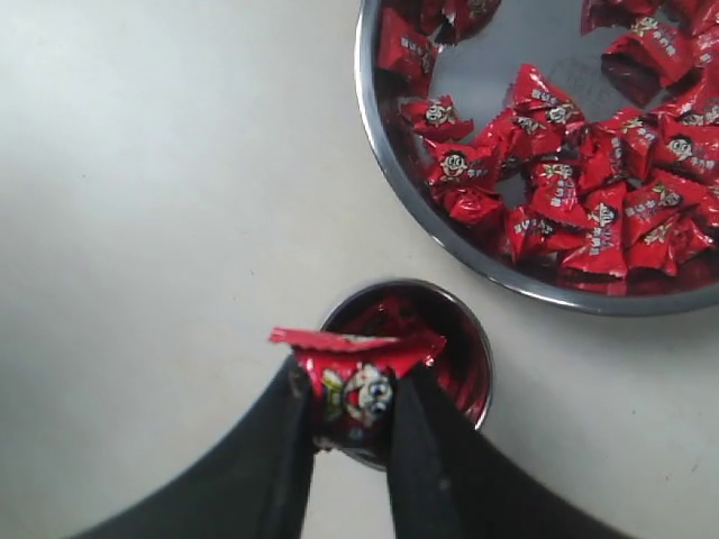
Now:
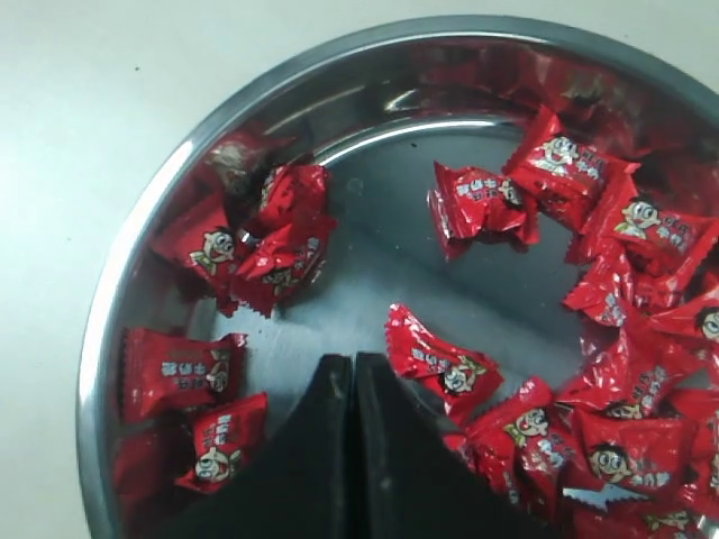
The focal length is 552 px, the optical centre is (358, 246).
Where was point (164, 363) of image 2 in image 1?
[402, 37]
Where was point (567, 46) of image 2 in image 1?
out of view
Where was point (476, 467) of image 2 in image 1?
[594, 138]
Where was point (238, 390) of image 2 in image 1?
[430, 82]
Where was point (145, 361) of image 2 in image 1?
[392, 31]
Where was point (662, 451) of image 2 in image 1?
[712, 147]
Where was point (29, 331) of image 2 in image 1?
[281, 22]
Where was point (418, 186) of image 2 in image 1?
out of view
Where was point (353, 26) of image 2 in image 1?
out of view
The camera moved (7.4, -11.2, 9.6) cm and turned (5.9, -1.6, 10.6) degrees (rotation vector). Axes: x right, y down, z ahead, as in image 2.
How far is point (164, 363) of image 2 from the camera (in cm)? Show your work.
In image 1: (402, 37)
Lens distortion: small
With the camera's turn undone = (402, 37) rotated by (-5.9, 1.6, -10.6) degrees = (383, 93)
Disparity in y = 93 - 363 = -270 px
Pixels from centre = 93 - 246 = -153 px
Depth = (focal length * move down - pixels from centre * move ahead) / disparity = (552 * (-11.2) - (-153) * 9.6) / (-270) = (-6182.4 - (-1468.8)) / (-270) = -4713.6 / (-270) = 17.5 cm
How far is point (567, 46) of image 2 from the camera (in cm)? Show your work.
In image 1: out of view, so can't triangulate
Depth by eye ~ 18.2 cm
